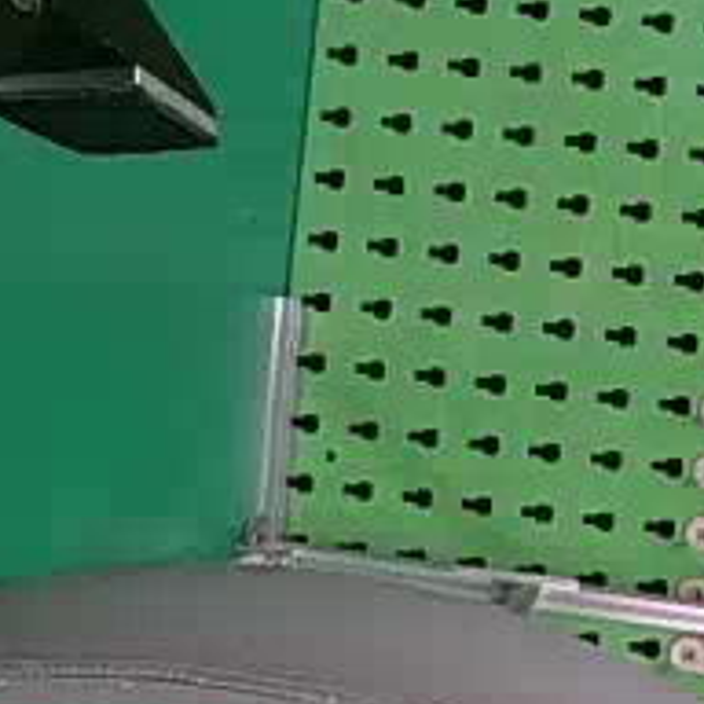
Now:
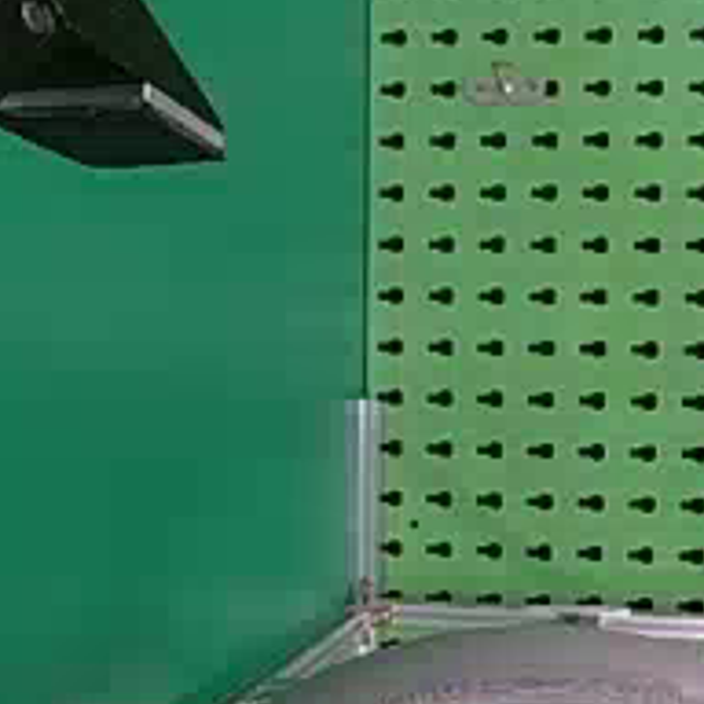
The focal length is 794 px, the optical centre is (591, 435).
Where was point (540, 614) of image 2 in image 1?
[472, 578]
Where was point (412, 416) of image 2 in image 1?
[341, 327]
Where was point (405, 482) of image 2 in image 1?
[324, 405]
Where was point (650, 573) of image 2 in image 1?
[608, 543]
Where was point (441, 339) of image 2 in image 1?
[385, 237]
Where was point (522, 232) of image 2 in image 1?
[495, 118]
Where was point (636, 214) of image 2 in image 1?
[633, 110]
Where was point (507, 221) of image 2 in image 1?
[478, 103]
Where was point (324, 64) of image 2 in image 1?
out of view
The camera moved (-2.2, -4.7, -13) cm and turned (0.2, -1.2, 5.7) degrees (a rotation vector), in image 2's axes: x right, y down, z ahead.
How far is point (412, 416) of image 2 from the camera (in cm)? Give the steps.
Match in image 1: (341, 327)
Lens distortion: small
Without the rotation = (341, 327) rotated by (-0.2, 1.2, -5.7) degrees = (350, 355)
Shift in x = 350 - 412 = -62 px
Pixels from centre = 350 - 591 = -241 px
Depth = (focal length * move right - pixels from centre * move ahead) / shift = (794 * (-2.2) - (-241) * (-13)) / (-62) = (-1746.8 - 3133) / (-62) = -4879.8 / (-62) = 78.7 cm
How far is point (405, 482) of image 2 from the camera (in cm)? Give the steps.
Match in image 1: (324, 405)
Lens distortion: small
Without the rotation = (324, 405) rotated by (-0.2, 1.2, -5.7) degrees = (341, 434)
Shift in x = 341 - 405 = -64 px
Pixels from centre = 341 - 591 = -250 px
Depth = (focal length * move right - pixels from centre * move ahead) / shift = (794 * (-2.2) - (-250) * (-13)) / (-64) = (-1746.8 - 3250) / (-64) = -4996.8 / (-64) = 78.1 cm
